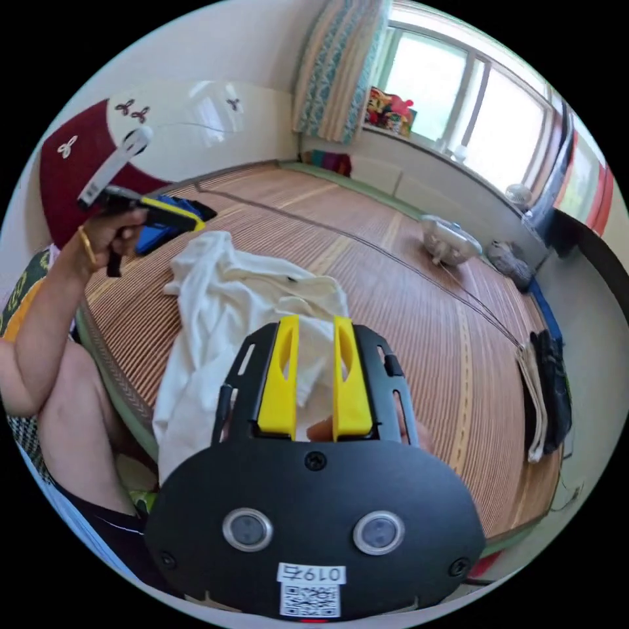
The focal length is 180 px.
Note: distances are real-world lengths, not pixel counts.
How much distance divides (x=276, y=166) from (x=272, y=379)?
5.503ft

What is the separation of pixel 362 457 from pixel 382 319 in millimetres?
384

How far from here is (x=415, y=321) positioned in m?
0.421

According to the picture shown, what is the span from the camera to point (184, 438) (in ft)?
0.649

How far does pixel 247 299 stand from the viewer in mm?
352

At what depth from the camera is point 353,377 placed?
7.7 centimetres

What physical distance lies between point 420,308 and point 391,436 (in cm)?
48.6

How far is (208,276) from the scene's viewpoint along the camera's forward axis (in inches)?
13.47

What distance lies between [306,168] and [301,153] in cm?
32.4

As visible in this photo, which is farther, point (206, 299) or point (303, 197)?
point (303, 197)

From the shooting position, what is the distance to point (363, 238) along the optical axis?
626mm

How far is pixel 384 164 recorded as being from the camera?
1.125 m

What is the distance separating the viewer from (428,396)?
0.312 metres

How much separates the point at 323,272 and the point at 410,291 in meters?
0.262

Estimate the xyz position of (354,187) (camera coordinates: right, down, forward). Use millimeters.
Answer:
(271, -957, 1120)

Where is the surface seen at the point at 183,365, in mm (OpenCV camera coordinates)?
(-227, 79, 257)

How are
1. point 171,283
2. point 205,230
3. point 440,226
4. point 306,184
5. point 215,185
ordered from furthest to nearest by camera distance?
point 306,184, point 215,185, point 440,226, point 205,230, point 171,283

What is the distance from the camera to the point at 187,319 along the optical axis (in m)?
0.282

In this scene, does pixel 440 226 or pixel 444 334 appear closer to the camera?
pixel 444 334

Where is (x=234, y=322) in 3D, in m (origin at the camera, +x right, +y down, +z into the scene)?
(-0.154, 0.005, 0.322)

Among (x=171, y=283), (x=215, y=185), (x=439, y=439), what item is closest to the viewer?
(x=439, y=439)

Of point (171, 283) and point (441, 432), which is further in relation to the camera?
point (171, 283)

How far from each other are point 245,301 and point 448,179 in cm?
168.4
